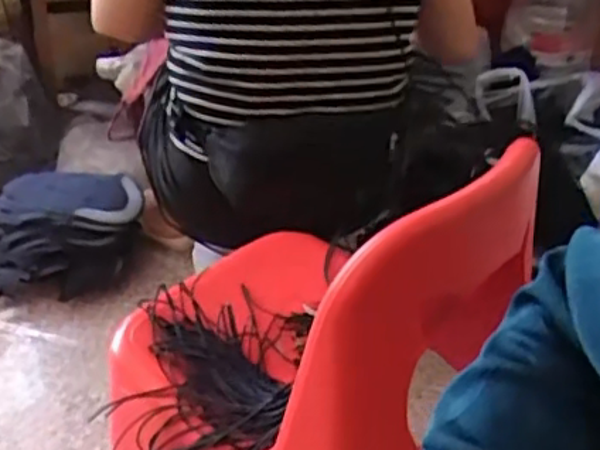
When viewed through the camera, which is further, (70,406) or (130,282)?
(130,282)

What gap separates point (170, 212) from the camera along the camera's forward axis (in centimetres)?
118.2

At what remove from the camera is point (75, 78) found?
2.388 metres

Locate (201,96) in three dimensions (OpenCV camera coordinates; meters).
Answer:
(-0.132, -0.171, 1.059)

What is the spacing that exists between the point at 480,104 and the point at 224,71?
66.6cm

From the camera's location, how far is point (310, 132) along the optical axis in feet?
3.490

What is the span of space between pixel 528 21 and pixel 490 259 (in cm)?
155.1

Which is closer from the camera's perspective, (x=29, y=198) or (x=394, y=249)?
(x=394, y=249)

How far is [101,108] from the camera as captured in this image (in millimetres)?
2225

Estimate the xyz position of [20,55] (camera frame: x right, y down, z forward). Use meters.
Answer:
(-0.665, -0.403, 1.893)

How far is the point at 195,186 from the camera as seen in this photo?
110.3cm

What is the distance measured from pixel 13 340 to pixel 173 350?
2.054ft

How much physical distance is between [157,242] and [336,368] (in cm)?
100.6

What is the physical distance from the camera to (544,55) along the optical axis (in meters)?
2.102

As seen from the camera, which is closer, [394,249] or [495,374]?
[495,374]

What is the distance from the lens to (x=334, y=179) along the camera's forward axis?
1171 mm

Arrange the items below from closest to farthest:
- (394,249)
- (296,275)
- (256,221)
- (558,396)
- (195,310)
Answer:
(558,396) < (394,249) < (195,310) < (296,275) < (256,221)

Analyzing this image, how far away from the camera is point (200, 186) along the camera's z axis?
3.601 ft

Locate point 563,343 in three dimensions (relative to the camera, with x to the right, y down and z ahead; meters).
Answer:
(0.128, 0.057, 0.378)

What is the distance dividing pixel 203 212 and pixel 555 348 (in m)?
0.788

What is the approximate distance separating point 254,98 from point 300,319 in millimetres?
305

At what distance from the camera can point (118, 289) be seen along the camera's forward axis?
1484 mm

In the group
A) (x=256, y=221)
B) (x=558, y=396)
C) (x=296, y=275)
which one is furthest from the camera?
(x=256, y=221)
